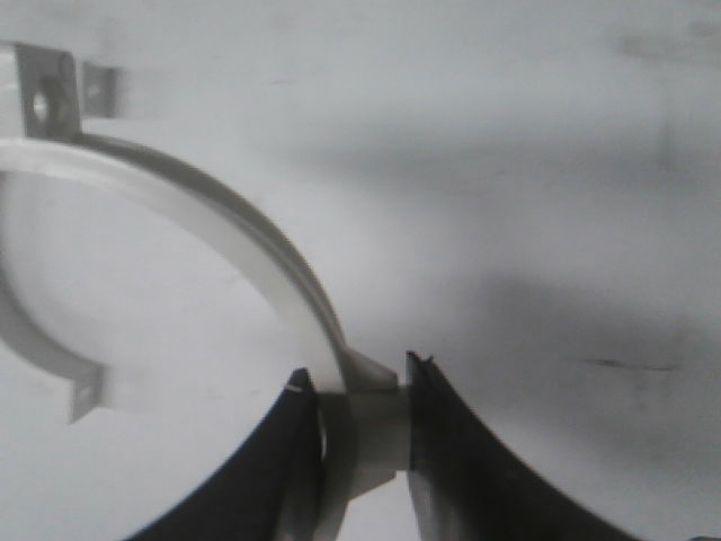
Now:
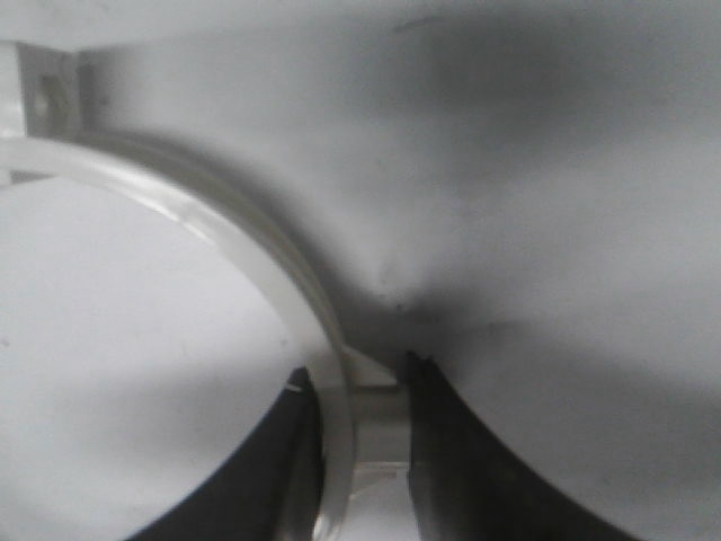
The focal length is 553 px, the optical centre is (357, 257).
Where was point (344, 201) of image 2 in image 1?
[233, 161]
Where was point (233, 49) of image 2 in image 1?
[192, 76]
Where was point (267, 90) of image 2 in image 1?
[205, 99]
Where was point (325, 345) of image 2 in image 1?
moved
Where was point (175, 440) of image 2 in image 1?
[123, 276]
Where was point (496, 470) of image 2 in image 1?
on the gripper
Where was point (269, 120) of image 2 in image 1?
[203, 113]
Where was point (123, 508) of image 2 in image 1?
[86, 312]
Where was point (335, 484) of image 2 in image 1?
moved
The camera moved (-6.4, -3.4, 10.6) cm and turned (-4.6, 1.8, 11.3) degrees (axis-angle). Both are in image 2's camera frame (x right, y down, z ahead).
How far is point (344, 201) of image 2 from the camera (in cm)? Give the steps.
Match in image 1: (233, 161)
Lens distortion: small
With the camera's turn undone = (233, 161) rotated by (4.6, -1.8, -11.3) degrees = (191, 143)
Disparity in x = 191 - 344 = -153 px
Pixels from centre = 191 - 357 = -166 px
Depth = (focal length * move right - pixels from centre * move ahead) / disparity = (553 * (-6.4) - (-166) * 10.6) / (-153) = (-3539.2 - (-1759.6)) / (-153) = -1779.6 / (-153) = 11.6 cm
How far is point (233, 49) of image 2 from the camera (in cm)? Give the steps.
Match in image 1: (192, 76)
Lens distortion: small
With the camera's turn undone = (192, 76) rotated by (4.6, -1.8, -11.3) degrees = (130, 63)
Disparity in x = 130 - 233 = -103 px
Pixels from centre = 130 - 357 = -227 px
Depth = (focal length * move right - pixels from centre * move ahead) / disparity = (553 * (-6.4) - (-227) * 10.6) / (-103) = (-3539.2 - (-2406.2)) / (-103) = -1133 / (-103) = 11.0 cm
